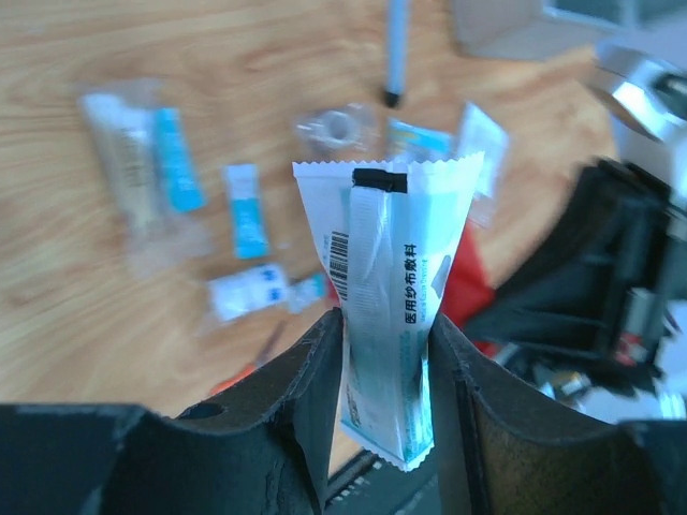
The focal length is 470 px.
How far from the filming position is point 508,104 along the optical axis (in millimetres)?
560

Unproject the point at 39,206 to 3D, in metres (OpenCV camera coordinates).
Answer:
(-0.195, -0.033, 0.318)

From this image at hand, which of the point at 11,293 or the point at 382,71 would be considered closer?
the point at 11,293

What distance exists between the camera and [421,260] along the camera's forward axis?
116 millimetres

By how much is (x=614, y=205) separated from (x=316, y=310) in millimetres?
271

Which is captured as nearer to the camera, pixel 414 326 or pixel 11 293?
pixel 414 326

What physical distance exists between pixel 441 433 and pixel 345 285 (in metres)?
0.05

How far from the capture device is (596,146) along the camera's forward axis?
67.1 cm

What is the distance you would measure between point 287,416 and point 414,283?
5.9 centimetres

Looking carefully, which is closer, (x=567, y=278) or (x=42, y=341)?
(x=567, y=278)

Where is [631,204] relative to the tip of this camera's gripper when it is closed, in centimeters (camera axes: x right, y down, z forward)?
(12.6, -4.5, 6.2)

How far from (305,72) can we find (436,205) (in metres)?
0.35

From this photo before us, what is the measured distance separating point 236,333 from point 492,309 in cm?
21.6

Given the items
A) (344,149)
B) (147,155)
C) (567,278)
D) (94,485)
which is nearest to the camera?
(94,485)

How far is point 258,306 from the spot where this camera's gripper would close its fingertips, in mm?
231

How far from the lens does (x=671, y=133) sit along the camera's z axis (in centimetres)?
20.4

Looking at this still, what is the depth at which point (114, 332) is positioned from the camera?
341 millimetres

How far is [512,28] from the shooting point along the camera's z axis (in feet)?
1.48

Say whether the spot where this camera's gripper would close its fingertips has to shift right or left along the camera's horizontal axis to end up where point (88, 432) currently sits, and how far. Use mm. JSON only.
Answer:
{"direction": "left", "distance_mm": 31}

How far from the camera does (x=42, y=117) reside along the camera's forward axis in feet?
1.04

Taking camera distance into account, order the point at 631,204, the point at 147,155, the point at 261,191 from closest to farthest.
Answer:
the point at 631,204
the point at 147,155
the point at 261,191

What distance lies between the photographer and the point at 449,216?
0.11 metres

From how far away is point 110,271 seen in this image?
339 millimetres

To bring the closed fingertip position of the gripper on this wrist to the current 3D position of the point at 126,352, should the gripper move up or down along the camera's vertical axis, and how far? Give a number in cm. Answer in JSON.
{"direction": "down", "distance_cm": 4.9}

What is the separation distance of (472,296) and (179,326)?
22.4 centimetres

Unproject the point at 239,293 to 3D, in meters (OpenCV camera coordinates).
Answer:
(-0.076, 0.027, 0.356)

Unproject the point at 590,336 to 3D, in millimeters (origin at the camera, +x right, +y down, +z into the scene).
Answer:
(137, 44, 244)
